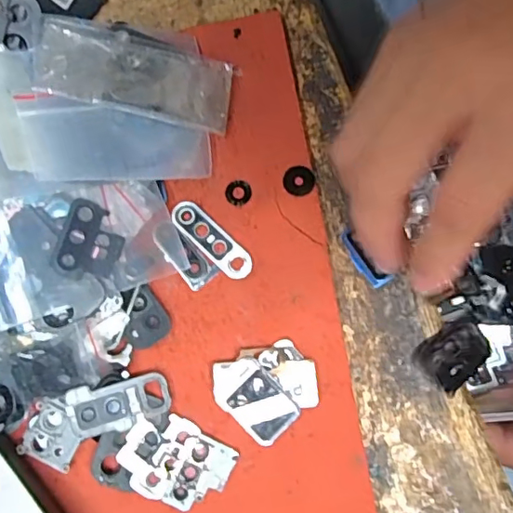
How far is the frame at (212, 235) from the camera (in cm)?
25.3
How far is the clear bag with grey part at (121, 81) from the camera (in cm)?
24.8
